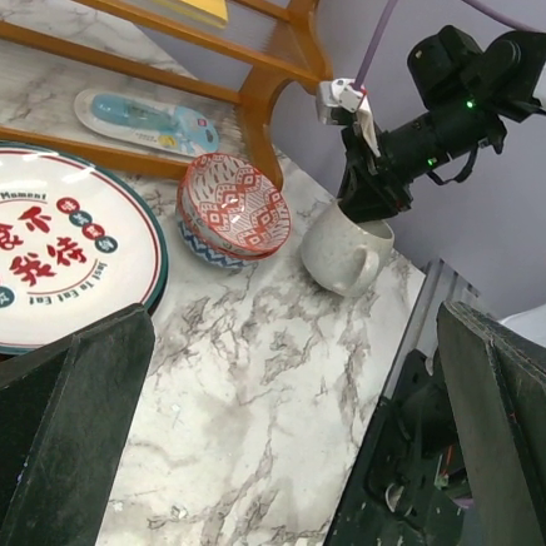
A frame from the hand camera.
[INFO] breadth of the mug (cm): 9.1
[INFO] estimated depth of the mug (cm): 52.4
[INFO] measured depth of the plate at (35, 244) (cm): 38.8
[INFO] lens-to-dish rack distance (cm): 58.7
